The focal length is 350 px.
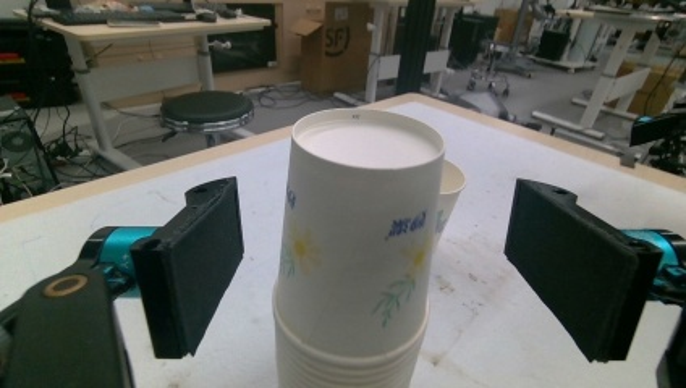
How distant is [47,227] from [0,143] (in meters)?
1.325

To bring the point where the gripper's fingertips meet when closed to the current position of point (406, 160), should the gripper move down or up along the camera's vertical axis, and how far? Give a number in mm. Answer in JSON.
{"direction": "up", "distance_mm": 18}

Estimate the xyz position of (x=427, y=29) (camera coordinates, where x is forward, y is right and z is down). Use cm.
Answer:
(142.5, 34.5, -66.8)

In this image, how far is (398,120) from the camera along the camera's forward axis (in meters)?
0.136

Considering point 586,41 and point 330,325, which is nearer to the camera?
point 330,325

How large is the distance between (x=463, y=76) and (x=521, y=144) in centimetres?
324.5

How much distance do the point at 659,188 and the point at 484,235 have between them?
328mm

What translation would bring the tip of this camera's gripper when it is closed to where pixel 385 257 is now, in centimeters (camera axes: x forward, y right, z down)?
(0.1, 0.4, 1.3)

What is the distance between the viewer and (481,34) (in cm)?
389.7

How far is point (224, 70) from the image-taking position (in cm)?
263.8

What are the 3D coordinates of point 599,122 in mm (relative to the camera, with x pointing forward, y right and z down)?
(2630, 1935, -542)

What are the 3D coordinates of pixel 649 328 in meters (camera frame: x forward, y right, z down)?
(0.283, 0.248, 0.110)

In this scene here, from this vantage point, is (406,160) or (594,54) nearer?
(406,160)

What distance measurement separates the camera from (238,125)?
121.5 cm

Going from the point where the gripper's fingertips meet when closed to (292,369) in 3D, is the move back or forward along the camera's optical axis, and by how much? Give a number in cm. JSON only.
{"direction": "forward", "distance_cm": 4.1}

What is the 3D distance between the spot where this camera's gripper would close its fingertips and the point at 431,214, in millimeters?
21

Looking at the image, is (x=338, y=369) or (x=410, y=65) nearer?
(x=338, y=369)

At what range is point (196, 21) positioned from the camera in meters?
1.424

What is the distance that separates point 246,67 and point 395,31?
1.167 metres

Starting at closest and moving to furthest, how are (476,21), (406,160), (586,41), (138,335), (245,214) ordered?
(406,160) → (138,335) → (245,214) → (476,21) → (586,41)

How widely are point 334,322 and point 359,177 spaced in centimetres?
5.9

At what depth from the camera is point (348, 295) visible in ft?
0.398

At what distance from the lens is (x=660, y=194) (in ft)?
1.573

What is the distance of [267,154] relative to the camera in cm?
49.1

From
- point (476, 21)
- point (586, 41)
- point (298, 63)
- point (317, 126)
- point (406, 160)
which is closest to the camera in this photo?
point (406, 160)

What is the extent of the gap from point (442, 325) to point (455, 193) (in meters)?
0.105

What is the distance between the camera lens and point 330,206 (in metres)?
0.109
